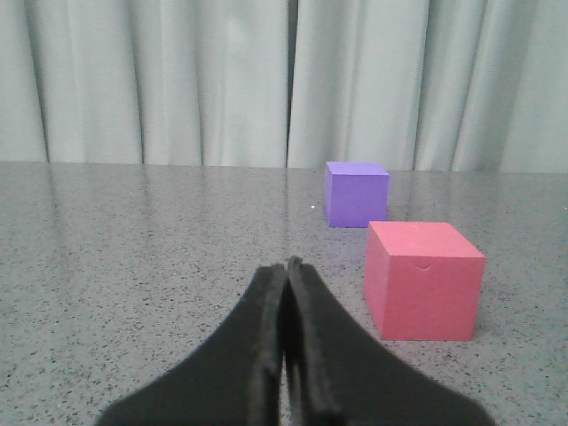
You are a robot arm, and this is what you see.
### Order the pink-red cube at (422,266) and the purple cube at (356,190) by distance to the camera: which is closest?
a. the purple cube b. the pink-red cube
b. the pink-red cube

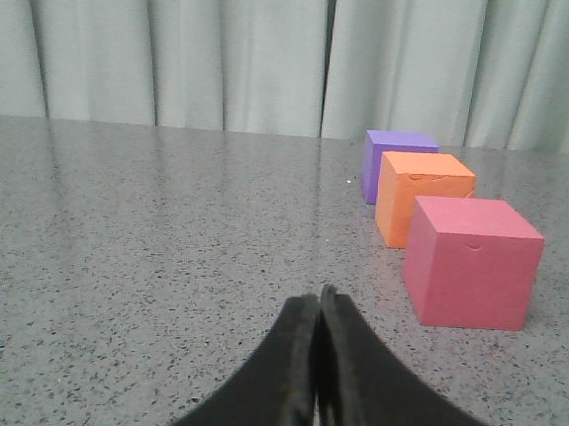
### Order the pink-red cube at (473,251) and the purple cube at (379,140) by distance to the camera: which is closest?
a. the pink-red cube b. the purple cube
a. the pink-red cube

